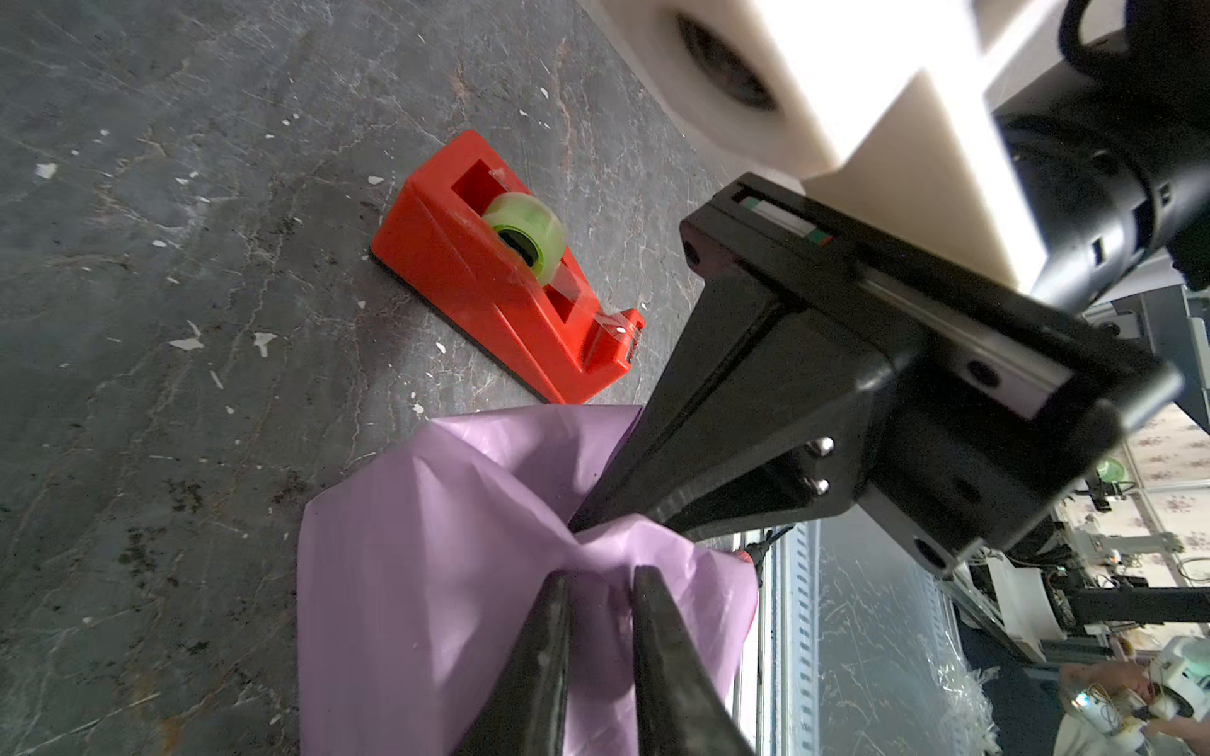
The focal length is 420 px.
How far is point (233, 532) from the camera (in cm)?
16.5
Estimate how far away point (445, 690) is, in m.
0.087
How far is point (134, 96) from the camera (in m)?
0.188
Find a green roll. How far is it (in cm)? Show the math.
Location: (523, 222)
Opposite edges: (512, 249), (553, 213)
Span in pixels = sqrt((553 - 512)^2 + (249 - 213)^2) = 55 px
Actual span ≈ 2.7 cm
Distance from the camera = focal length * actual span / span in pixels = 420 * 2.7 / 55 = 20.6 cm
